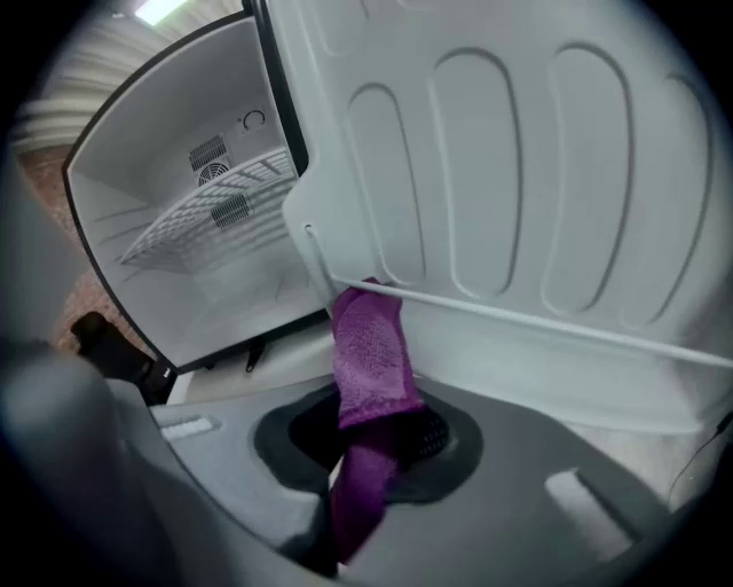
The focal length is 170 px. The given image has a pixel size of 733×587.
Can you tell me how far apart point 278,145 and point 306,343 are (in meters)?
0.37

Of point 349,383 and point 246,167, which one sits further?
point 246,167

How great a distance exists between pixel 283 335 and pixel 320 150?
244 millimetres

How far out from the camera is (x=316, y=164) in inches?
3.69

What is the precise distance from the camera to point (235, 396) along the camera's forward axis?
185mm

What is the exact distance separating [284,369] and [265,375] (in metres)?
0.03

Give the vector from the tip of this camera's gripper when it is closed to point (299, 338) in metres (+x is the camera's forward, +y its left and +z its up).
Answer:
(0.141, 0.104, -0.019)

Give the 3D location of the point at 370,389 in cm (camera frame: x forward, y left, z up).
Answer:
(7.6, 0.1, -4.6)

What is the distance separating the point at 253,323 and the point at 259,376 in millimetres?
84

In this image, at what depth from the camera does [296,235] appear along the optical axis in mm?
102

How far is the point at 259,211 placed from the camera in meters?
0.32

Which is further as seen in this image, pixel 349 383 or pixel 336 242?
pixel 336 242

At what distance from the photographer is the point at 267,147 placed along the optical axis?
247mm

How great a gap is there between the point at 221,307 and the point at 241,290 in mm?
61

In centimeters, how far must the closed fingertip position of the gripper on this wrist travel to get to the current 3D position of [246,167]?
26.7

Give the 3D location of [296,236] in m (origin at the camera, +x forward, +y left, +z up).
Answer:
(0.102, 0.048, 0.034)

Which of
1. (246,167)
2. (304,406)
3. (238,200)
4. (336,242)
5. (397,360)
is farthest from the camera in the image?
(238,200)

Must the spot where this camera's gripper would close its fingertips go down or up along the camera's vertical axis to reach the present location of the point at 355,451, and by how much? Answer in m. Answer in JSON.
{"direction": "down", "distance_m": 0.029}

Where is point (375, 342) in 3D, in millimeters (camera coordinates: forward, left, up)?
(93, -1, -28)

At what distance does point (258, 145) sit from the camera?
24.0 centimetres

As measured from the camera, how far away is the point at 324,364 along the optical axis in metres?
0.21

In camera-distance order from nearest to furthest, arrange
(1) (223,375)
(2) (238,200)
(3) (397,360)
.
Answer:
(3) (397,360) < (1) (223,375) < (2) (238,200)

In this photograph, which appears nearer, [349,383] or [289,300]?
[349,383]

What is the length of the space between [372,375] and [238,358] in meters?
0.28

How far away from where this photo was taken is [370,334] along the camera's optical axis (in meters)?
0.10

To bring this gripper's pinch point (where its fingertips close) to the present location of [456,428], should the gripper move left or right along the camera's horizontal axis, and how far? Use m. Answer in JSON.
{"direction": "right", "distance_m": 0.039}

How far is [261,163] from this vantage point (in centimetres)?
17.4
